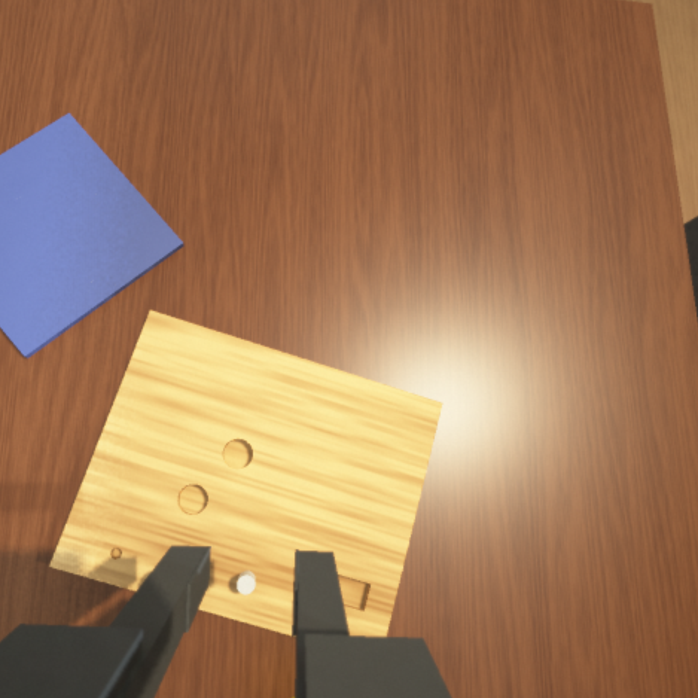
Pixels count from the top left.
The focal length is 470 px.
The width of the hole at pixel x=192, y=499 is 0.5 inches.
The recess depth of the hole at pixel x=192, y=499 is 0.2 inches.
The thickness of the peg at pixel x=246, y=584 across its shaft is 0.3 inches.
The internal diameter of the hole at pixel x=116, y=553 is 0.2 inches.
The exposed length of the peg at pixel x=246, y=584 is 0.4 inches.
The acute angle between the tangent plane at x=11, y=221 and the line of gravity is 90°.
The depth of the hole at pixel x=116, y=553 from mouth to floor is 0.2 inches.
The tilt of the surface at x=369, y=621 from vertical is 90°.
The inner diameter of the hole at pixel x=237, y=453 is 0.5 inches.
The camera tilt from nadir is 19°.
